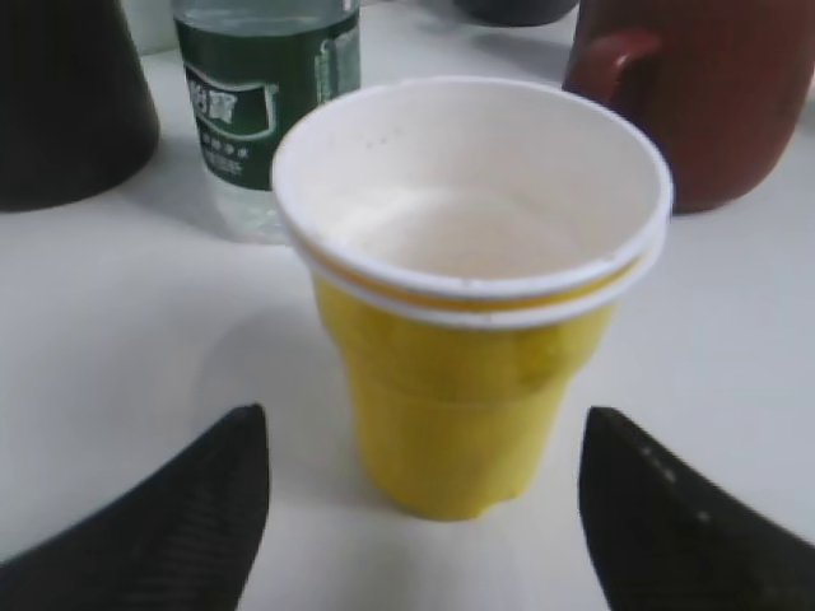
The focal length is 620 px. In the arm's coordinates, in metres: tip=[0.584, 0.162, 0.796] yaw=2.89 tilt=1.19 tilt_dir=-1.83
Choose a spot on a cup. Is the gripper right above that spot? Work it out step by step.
Cup: at (420, 434)
Going straight down, the gripper lands at: (421, 469)
Error right in the image ≈ 0.000 m
Error up in the image ≈ 0.007 m
Image right, in the arm's axes = (cos(yaw), sin(yaw)) = (cos(2.89), sin(2.89)) = (-0.969, 0.249)
Image up, in the arm's axes = (-sin(yaw), cos(yaw)) = (-0.249, -0.969)
Move = error right × image right + error up × image up = 0.000 × (-0.969, 0.249) + 0.007 × (-0.249, -0.969) = (-0.002, -0.007) m
Target = tip + move = (0.584, 0.162) + (-0.002, -0.007) = (0.582, 0.155) m
Distance to move = √((-0.002)² + (-0.007)²) = 0.007 m
Lined up (within 0.02 m)? 0.007 < 0.02, so yes
